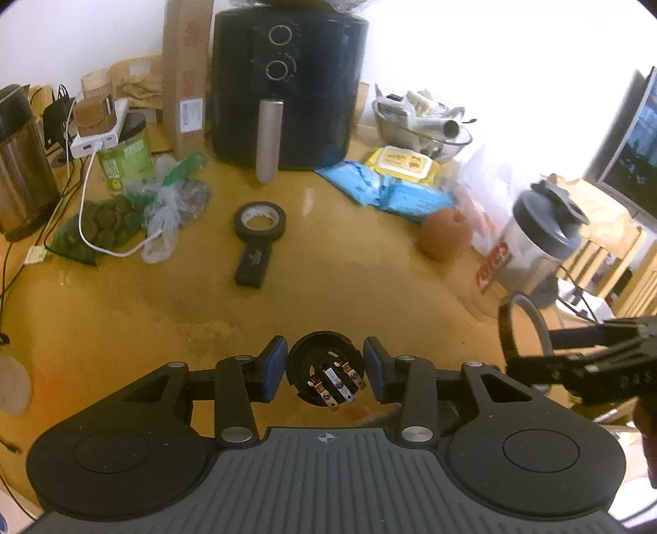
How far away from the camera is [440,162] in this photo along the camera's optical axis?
0.55 m

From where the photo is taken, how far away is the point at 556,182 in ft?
1.41

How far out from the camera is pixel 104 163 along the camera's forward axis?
1.216ft

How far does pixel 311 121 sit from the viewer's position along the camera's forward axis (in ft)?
1.46

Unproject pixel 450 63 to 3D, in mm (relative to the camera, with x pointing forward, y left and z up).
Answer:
(559, -298, 506)

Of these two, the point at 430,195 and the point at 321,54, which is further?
the point at 430,195

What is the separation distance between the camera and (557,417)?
0.172 feet

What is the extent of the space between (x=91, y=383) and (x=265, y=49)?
47.1 cm

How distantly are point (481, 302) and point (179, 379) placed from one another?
1.213ft

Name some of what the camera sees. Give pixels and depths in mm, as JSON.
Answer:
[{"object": "black air fryer", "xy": [288, 82], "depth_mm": 377}, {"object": "round black connector", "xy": [325, 372], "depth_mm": 141}, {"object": "brown box", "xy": [185, 74], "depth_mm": 373}, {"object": "small black case", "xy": [253, 263], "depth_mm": 360}, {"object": "yellow table", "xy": [329, 288], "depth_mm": 374}, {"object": "black tape roll", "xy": [260, 219], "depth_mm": 429}]

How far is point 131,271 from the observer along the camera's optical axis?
13.44 inches

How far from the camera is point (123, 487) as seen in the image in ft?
0.12

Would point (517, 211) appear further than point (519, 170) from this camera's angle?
No

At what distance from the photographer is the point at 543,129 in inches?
24.08

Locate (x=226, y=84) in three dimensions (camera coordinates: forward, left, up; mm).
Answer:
(386, 154, 292)

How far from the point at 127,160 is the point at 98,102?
126mm

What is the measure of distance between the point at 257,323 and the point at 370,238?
0.683 feet

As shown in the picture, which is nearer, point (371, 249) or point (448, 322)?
point (448, 322)
